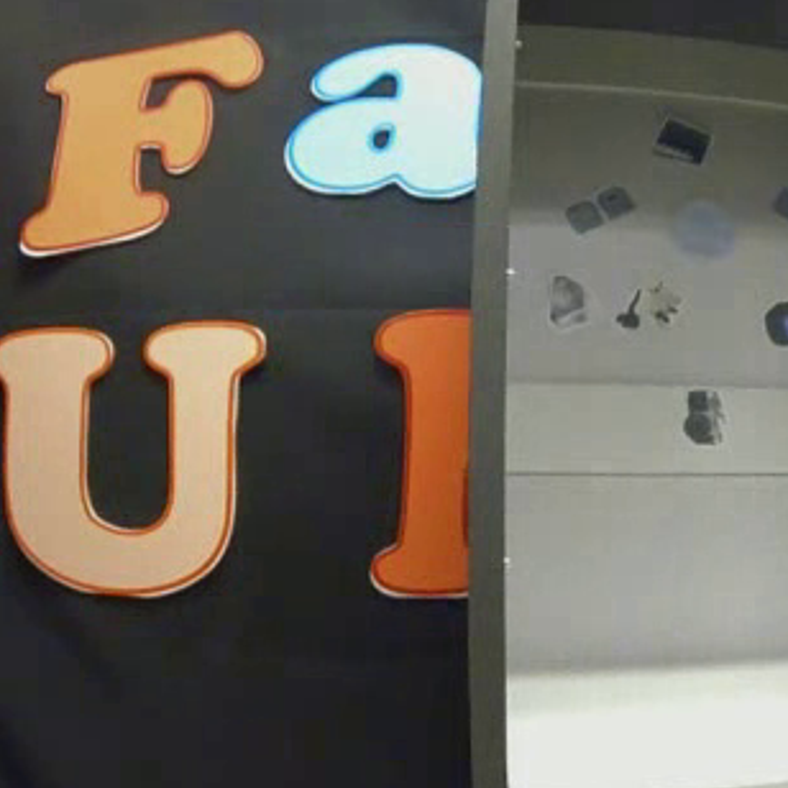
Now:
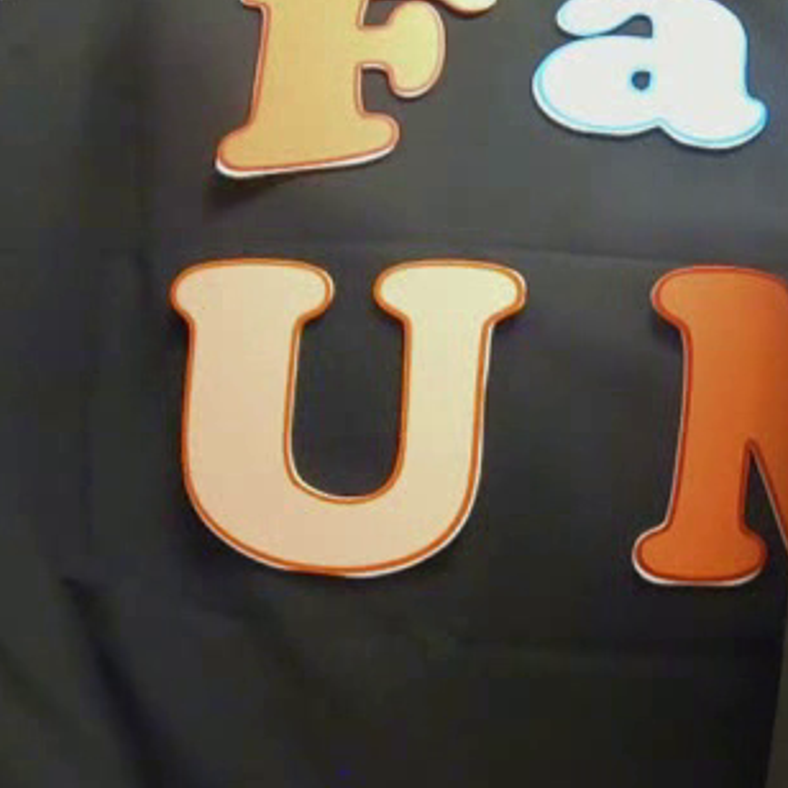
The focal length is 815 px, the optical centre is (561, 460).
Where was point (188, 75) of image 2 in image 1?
[5, 158]
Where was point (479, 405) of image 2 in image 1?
[231, 447]
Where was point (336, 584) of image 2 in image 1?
[131, 604]
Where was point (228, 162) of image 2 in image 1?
[30, 243]
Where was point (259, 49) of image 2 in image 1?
[58, 136]
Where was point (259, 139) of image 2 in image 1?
[54, 221]
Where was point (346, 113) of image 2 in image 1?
[125, 193]
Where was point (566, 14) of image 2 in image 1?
[321, 80]
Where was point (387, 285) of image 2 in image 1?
[154, 346]
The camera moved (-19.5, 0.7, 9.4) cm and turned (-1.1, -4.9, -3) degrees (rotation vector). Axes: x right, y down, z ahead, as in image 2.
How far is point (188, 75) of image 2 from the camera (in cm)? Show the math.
In image 1: (5, 158)
Lens distortion: too large to triangulate
Depth ≈ 74.5 cm
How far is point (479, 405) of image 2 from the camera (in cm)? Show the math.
In image 1: (231, 447)
Lens distortion: too large to triangulate
Depth ≈ 70.8 cm
